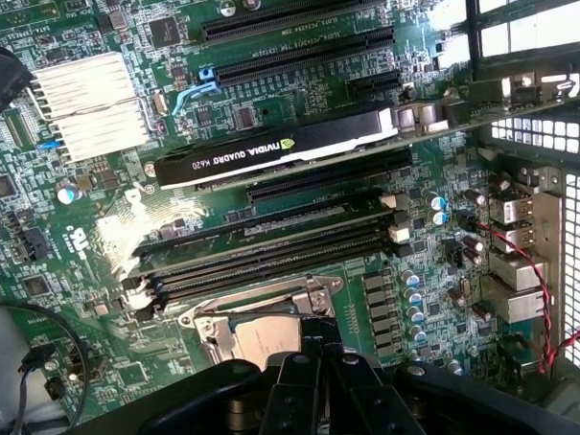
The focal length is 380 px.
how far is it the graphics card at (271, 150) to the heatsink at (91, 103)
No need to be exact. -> Around 10 cm.
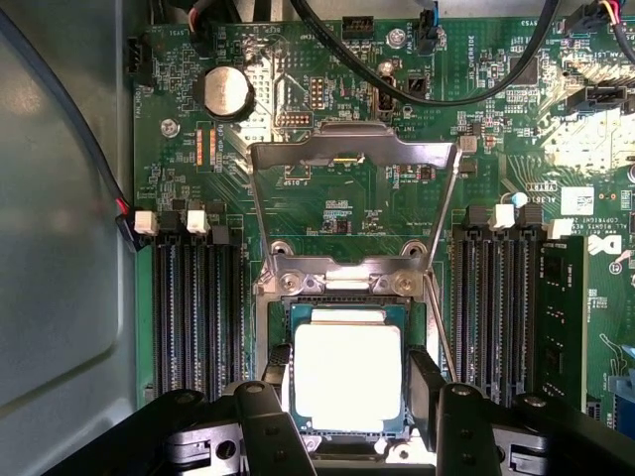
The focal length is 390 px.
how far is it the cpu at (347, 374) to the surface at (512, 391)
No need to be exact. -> Around 7 cm.
